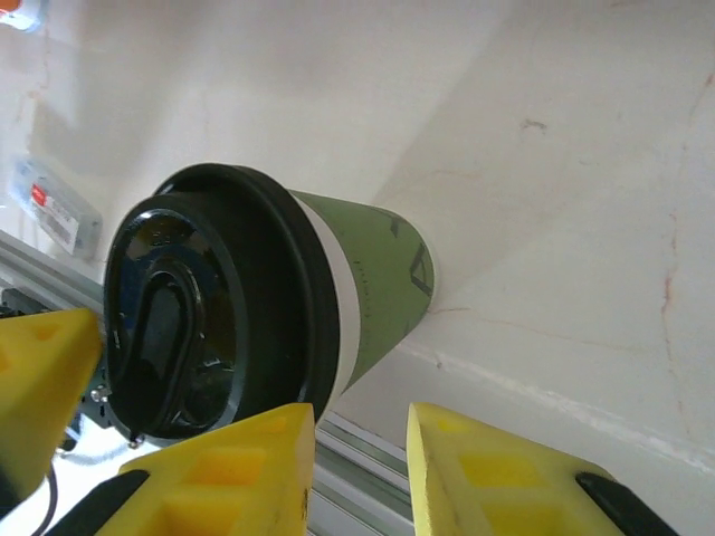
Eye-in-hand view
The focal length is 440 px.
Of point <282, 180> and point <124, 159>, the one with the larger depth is point <124, 159>.
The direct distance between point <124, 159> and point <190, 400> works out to 28 cm.
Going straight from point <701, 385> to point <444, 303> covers 10 cm.
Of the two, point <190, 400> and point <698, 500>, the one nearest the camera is point <190, 400>.
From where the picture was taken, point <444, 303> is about 21 cm away.
